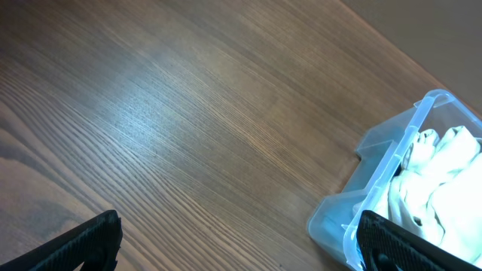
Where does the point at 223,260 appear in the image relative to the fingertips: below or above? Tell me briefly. The point at 223,260 appears below the fingertips in the image.
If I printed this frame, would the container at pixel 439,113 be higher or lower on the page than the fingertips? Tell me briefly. In the frame, the container at pixel 439,113 appears higher than the fingertips.
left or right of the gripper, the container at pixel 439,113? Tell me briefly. Right!
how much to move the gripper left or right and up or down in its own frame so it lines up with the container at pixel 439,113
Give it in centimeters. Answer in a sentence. It's 28.7 cm to the right and 5.2 cm down in the gripper's frame.
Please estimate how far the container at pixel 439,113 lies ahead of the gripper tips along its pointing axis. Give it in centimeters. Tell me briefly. 26.0 cm from the fingertips.
